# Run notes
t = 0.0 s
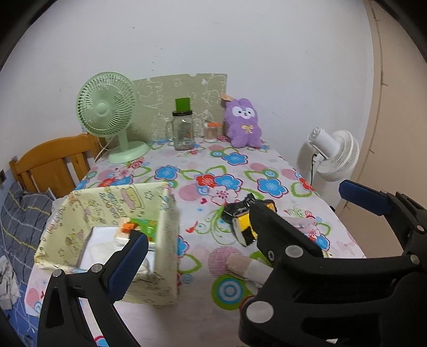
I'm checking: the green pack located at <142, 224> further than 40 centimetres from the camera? no
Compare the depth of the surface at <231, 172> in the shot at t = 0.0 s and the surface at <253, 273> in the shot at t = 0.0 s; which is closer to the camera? surface at <253, 273> in the shot at t = 0.0 s
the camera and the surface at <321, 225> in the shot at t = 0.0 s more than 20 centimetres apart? yes
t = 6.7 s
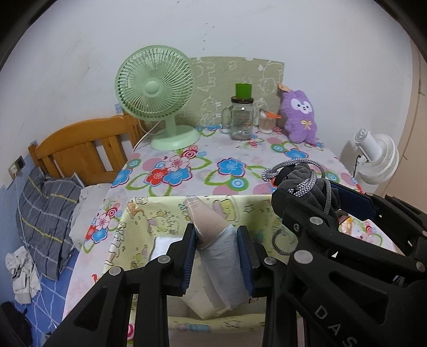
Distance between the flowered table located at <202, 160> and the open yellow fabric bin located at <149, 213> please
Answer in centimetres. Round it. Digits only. 26
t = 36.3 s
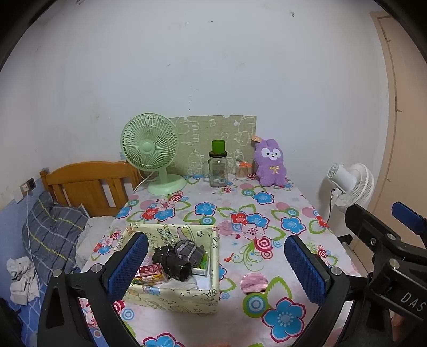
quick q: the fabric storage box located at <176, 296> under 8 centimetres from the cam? no
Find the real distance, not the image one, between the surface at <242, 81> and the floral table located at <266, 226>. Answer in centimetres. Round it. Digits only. 60
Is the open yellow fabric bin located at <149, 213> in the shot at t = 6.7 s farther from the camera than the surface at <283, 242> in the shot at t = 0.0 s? yes
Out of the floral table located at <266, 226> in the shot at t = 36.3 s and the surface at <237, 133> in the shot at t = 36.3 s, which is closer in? floral table located at <266, 226> in the shot at t = 36.3 s
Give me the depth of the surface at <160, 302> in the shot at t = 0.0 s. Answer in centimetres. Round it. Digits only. 16
